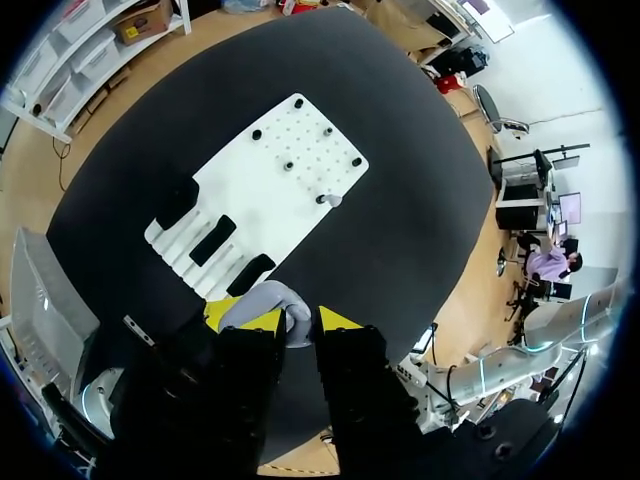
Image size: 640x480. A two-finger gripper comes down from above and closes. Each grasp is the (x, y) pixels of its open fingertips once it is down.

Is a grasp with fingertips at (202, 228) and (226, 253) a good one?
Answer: Yes

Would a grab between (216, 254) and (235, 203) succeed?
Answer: No

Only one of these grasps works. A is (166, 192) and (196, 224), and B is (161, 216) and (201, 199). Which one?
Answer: A

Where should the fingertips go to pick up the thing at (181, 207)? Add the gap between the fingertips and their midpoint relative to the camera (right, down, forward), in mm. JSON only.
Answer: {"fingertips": [[170, 192], [194, 220]], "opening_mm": 49, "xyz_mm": [-151, -32, 221]}

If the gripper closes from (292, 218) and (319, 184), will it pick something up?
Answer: No

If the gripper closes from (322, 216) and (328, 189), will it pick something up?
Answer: Yes

